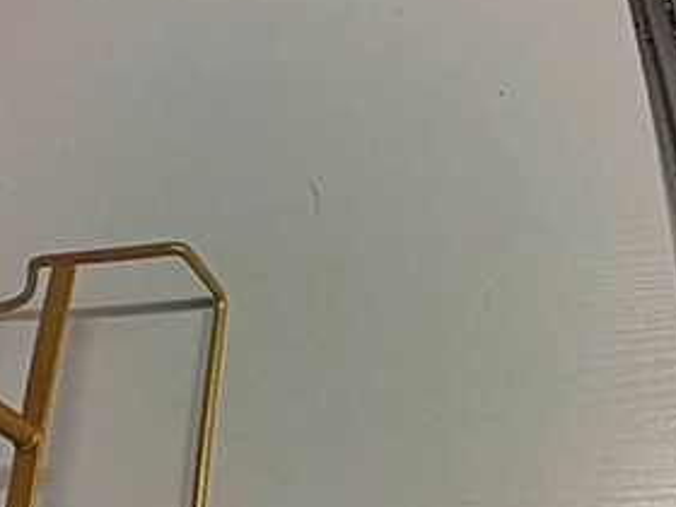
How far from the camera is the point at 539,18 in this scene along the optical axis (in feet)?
1.231

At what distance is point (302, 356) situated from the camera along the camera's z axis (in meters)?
0.321

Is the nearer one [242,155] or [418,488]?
[418,488]

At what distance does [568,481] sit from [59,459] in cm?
20.3

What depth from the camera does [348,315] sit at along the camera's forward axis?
325 mm

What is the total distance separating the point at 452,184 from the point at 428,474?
0.401 ft

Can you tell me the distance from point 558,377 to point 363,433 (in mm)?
75

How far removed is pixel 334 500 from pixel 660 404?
0.405 feet

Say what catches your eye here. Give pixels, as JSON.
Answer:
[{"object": "wine glass rack", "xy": [42, 399]}]

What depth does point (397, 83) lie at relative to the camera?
14.76 inches

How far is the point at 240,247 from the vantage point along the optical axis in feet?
1.152

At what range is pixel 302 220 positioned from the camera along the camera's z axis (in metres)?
0.351

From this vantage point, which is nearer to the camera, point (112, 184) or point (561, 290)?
point (561, 290)

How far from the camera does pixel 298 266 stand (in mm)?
341

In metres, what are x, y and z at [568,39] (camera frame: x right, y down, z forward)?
(0.108, -0.100, 0.365)

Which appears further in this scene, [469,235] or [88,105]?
[88,105]

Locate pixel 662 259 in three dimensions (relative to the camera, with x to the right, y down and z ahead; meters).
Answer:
(0.127, 0.003, 0.305)

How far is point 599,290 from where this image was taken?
305mm
